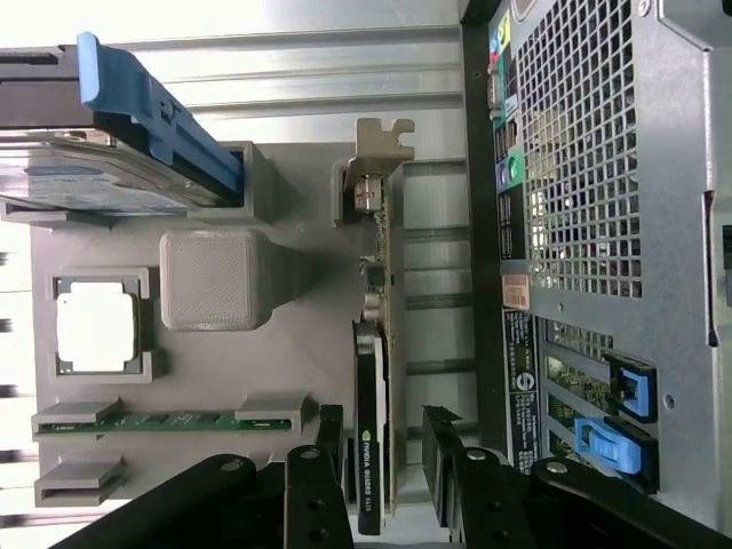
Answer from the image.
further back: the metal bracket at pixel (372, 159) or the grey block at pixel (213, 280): The metal bracket.
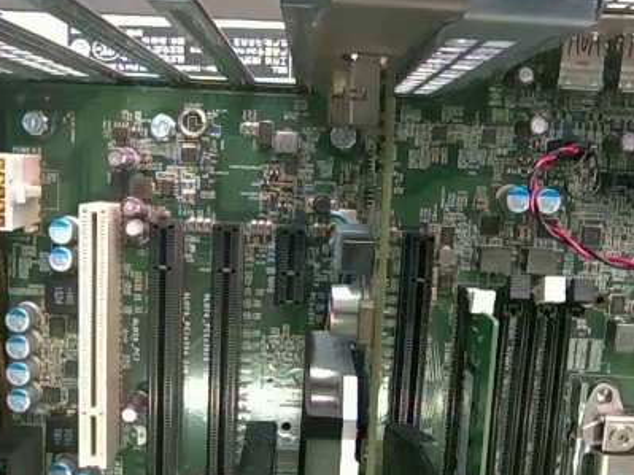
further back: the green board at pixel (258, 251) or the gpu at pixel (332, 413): The green board.
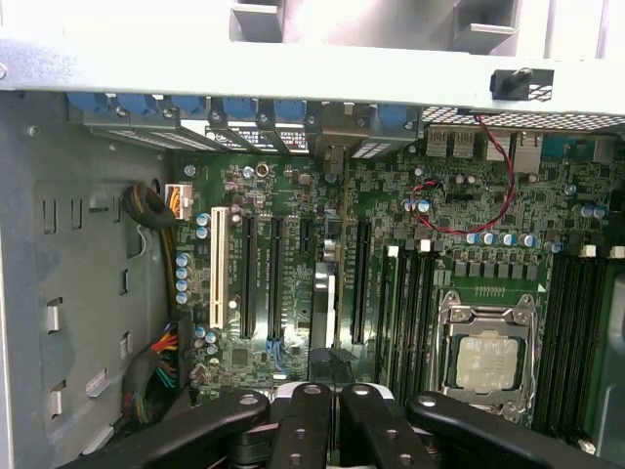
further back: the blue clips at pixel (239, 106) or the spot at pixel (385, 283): The spot at pixel (385, 283).
